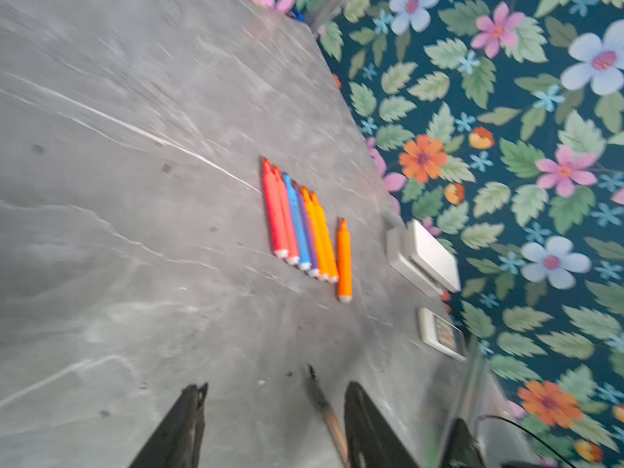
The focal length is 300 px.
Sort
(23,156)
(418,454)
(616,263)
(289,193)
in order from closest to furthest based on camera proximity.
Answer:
(23,156) → (289,193) → (418,454) → (616,263)

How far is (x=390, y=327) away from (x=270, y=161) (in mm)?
286

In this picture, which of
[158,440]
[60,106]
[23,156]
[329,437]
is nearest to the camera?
[158,440]

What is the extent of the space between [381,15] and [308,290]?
0.558 meters

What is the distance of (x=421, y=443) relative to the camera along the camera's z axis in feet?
1.390

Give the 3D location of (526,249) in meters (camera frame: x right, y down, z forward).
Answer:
(0.387, 0.027, 0.604)

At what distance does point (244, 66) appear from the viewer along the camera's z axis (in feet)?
1.390

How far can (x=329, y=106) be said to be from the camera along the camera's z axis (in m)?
0.579

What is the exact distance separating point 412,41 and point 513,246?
1.349 feet

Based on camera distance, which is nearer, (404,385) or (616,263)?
(404,385)

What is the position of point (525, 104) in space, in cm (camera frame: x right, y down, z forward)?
(35.2, -20.3, 54.8)

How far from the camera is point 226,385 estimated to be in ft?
0.820

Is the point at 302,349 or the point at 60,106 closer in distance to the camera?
the point at 60,106

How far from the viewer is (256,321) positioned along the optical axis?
293 millimetres

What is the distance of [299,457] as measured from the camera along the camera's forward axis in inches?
11.01

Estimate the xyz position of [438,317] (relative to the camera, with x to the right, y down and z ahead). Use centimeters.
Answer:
(21.6, 13.7, 55.9)

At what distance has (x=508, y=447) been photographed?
60.2 centimetres

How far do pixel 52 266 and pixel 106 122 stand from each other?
0.129m

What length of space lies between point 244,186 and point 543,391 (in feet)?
2.278

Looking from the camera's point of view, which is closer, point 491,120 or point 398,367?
point 398,367

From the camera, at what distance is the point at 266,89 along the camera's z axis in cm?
44.4

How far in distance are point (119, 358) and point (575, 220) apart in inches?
26.74

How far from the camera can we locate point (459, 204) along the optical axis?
642 mm
